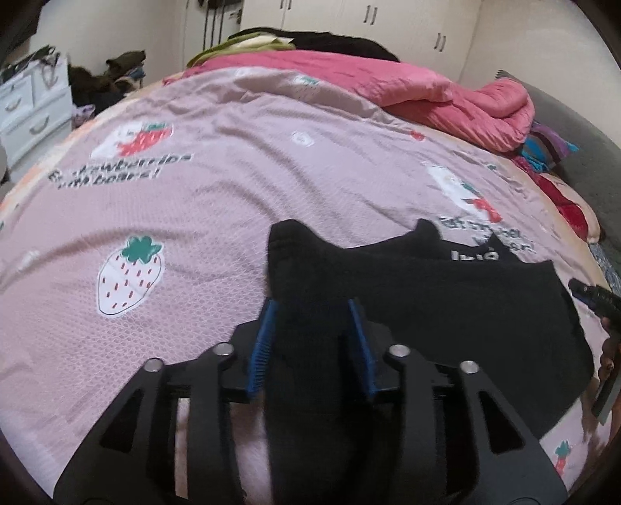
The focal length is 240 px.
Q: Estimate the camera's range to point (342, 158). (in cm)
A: approx. 31.5 cm
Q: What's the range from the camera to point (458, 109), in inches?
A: approx. 27.7 in
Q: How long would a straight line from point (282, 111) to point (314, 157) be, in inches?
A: approx. 5.8 in
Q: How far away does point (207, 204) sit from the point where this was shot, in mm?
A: approx. 203 mm
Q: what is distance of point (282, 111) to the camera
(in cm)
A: approx. 36.3 cm
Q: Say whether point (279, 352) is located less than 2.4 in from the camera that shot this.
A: no
